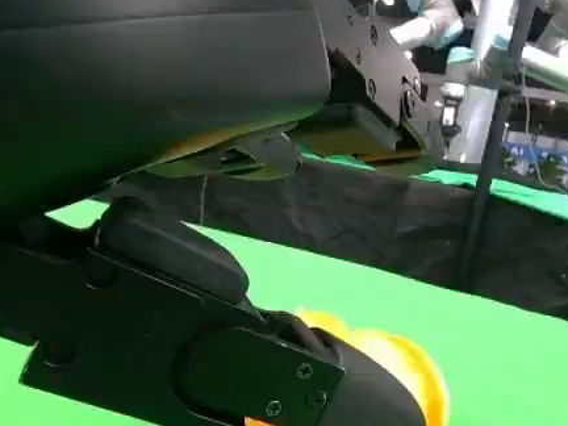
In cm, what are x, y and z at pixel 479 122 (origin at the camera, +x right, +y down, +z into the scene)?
(59.9, -27.9, 155.7)

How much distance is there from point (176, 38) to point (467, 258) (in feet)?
2.830

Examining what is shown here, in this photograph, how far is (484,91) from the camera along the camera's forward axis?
1.521 meters

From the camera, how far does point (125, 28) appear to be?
6.4cm

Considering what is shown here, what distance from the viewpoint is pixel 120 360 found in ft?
0.285

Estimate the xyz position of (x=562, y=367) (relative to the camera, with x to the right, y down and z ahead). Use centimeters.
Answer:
(18.0, 10.1, 31.3)

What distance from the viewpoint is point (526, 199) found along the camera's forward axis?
839 mm

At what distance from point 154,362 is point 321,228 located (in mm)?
904

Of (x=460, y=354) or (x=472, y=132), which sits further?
(x=472, y=132)

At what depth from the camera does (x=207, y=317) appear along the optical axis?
9.3 centimetres

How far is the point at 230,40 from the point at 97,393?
0.059 meters

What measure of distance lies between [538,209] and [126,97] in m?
0.871

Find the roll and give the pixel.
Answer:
(420, 385)

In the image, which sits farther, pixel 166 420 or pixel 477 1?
pixel 477 1

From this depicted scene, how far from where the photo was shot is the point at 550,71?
137.6 centimetres

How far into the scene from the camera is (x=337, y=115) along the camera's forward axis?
124 millimetres

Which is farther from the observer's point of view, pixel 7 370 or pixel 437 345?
pixel 437 345

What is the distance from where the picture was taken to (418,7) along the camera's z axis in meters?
1.759
